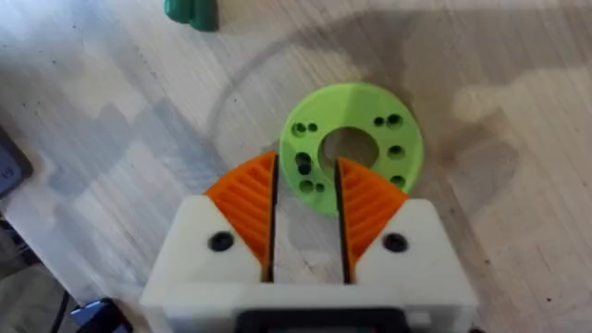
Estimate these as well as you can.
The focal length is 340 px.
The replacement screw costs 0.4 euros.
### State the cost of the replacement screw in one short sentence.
The replacement screw costs 0.4 euros.

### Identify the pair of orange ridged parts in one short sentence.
They are the fingers of a gripper.

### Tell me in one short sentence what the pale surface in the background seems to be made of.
It seems to be made of light-coloured wood.

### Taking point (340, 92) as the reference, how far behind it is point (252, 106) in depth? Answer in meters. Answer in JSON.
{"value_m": 0.031}

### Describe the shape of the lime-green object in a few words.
Round with a central hole

